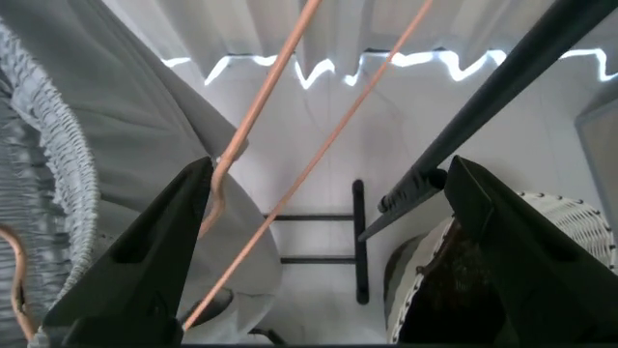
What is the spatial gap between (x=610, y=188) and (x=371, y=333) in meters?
0.93

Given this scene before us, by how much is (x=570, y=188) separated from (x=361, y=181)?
727 millimetres

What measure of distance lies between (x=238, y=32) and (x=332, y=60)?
14.33 inches

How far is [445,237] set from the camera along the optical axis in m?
0.59

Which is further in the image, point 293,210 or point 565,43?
point 293,210

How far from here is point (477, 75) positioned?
1.21 meters

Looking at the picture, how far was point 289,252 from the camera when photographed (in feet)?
3.53

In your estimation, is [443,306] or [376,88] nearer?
[443,306]

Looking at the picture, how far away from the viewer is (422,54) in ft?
4.08

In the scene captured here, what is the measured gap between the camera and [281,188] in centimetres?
113.7

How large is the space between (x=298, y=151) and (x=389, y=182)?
1.140 feet

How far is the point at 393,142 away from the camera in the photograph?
116.1 cm

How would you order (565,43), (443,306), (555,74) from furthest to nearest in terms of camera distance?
1. (555,74)
2. (443,306)
3. (565,43)

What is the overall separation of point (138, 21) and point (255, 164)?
63.8 centimetres

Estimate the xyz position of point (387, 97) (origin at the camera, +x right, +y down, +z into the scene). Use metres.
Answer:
(0.318, -0.290, 1.211)

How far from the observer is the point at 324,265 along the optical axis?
1.06 m

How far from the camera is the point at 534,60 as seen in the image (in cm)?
17.6

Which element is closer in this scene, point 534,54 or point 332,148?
point 534,54

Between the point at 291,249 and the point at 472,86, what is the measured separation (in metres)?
0.92

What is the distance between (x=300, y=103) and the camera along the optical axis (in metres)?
1.23

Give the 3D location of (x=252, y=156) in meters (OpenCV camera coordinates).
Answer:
(-0.196, -0.061, 1.178)

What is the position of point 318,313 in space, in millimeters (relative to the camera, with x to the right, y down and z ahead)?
(43, 457, 1013)

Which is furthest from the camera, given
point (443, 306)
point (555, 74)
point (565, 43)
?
point (555, 74)
